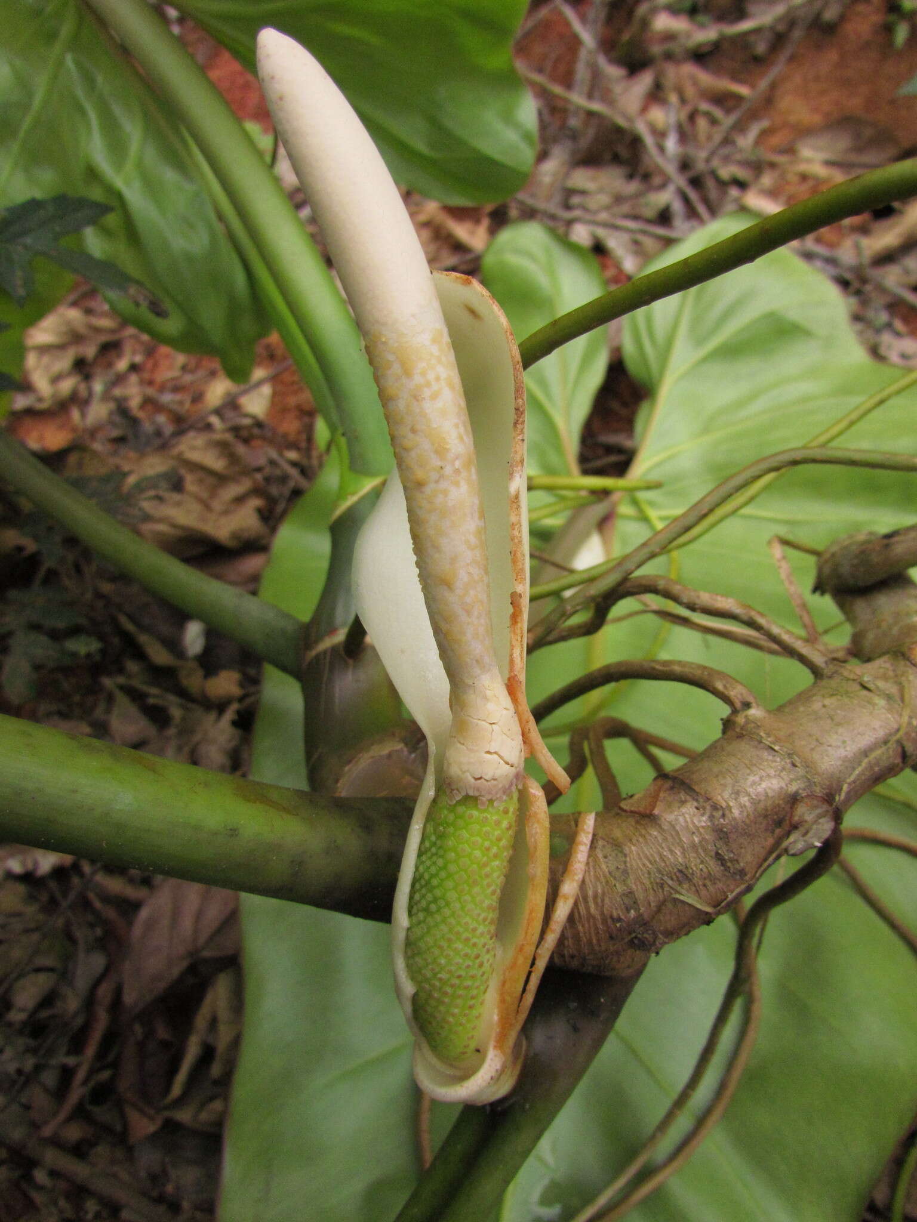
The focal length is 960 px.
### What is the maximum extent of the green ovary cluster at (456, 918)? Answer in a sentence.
The span of the green ovary cluster at (456, 918) along its longest direction is 41 mm.

